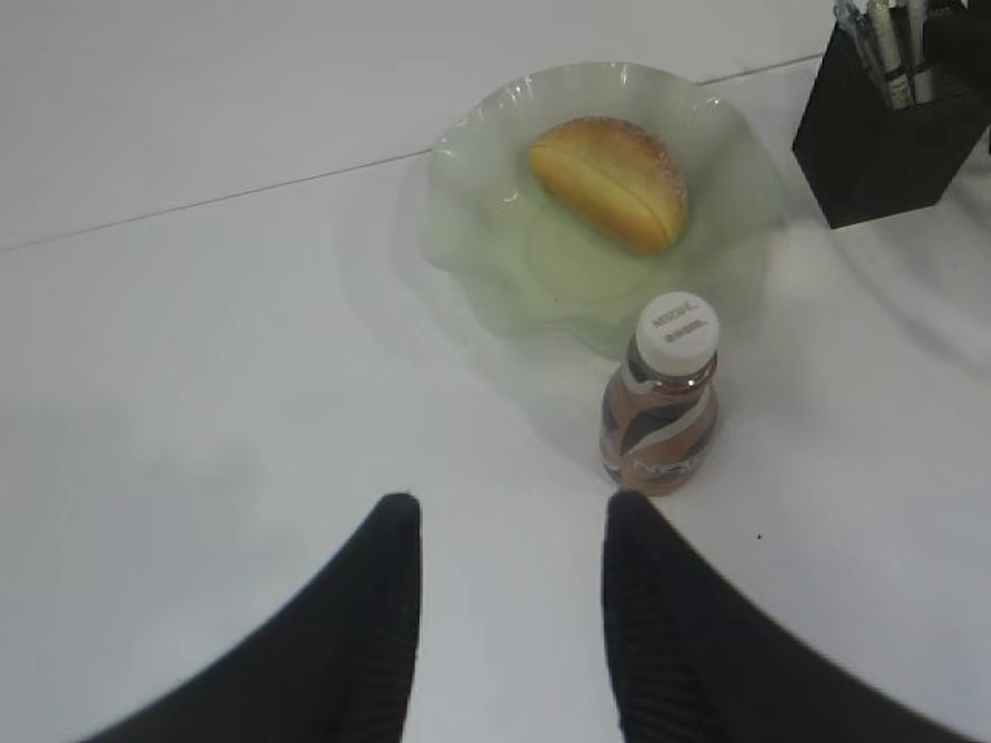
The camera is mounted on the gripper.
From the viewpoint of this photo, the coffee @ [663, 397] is 32.5 centimeters away.
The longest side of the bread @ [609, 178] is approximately 11.1 centimeters.
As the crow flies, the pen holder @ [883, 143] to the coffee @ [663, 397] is 22.4 centimeters.
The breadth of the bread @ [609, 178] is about 6.5 centimeters.
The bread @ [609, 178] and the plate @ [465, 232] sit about 9.7 centimeters from each other.
